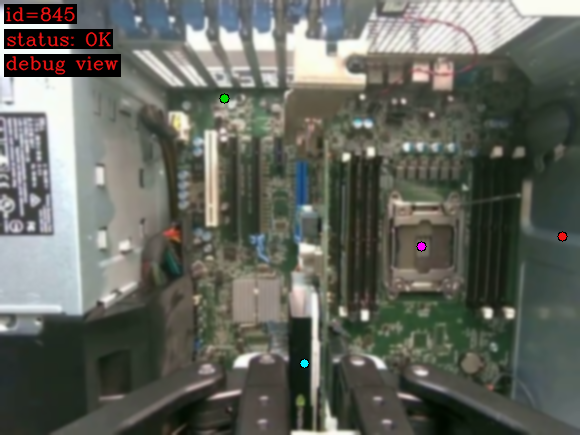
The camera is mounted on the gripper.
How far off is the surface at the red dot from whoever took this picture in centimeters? About 28.5 centimeters.
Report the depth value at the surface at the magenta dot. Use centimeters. About 33.5 centimeters.
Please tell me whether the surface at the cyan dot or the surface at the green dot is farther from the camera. The surface at the green dot.
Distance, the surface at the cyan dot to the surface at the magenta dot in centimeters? About 24.7 centimeters.
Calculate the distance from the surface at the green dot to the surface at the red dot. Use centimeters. About 31.0 centimeters.
